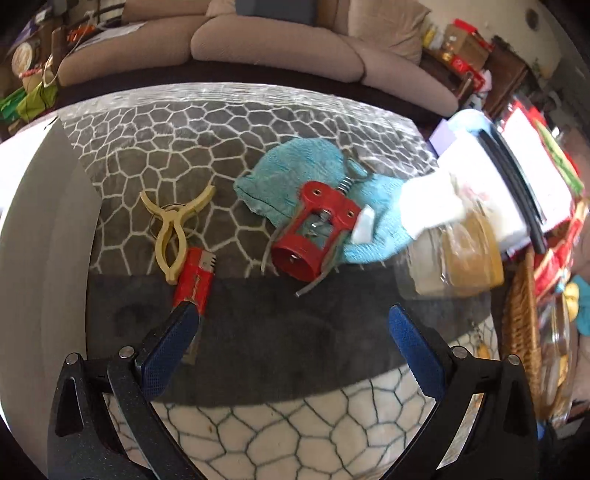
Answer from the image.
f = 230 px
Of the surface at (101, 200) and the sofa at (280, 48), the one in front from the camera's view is the surface at (101, 200).
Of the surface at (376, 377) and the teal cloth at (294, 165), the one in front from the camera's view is the surface at (376, 377).
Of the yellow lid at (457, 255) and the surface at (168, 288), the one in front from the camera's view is the surface at (168, 288).
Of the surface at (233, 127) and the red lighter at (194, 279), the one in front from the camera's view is the red lighter at (194, 279).
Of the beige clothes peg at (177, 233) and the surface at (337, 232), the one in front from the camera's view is the beige clothes peg at (177, 233).
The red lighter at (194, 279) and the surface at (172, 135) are 16.9 cm apart.
